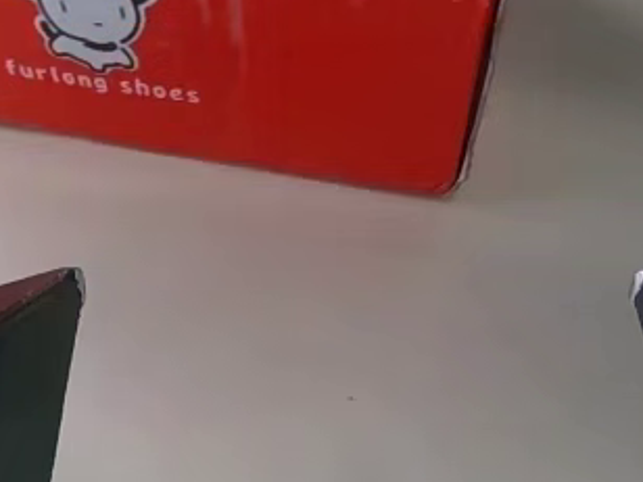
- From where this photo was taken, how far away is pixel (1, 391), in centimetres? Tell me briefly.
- Pixel (1, 391) has a depth from the camera of 7.4 centimetres.
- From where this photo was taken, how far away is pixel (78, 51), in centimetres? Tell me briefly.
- Pixel (78, 51) has a depth from the camera of 19.5 centimetres.
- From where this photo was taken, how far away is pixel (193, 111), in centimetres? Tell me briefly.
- Pixel (193, 111) has a depth from the camera of 20.3 centimetres.
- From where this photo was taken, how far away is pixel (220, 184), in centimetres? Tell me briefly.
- Pixel (220, 184) has a depth from the camera of 21.1 centimetres.
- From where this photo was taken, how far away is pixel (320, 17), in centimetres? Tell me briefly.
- Pixel (320, 17) has a depth from the camera of 17.7 centimetres.
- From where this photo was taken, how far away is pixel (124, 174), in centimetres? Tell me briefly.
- Pixel (124, 174) has a depth from the camera of 21.0 centimetres.
